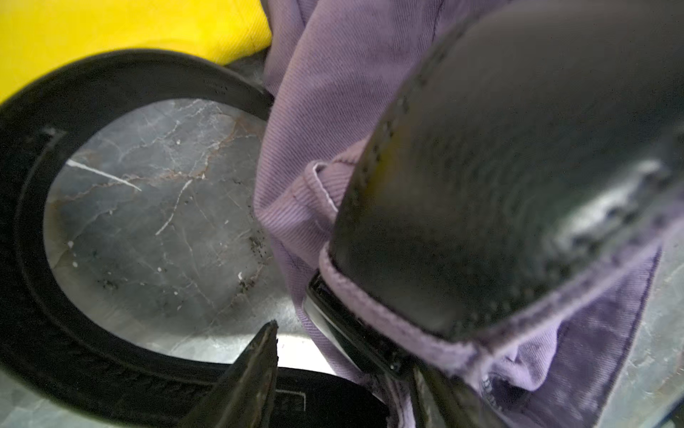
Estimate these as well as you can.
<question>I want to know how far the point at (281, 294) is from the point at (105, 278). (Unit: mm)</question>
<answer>Approx. 89 mm.</answer>
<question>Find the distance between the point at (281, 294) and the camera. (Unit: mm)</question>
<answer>Approx. 143 mm.</answer>
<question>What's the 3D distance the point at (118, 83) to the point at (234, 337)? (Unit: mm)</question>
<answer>Approx. 136 mm.</answer>
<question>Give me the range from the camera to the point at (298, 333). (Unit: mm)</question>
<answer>Approx. 145 mm.</answer>
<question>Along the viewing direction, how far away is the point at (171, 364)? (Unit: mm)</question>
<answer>Approx. 120 mm.</answer>
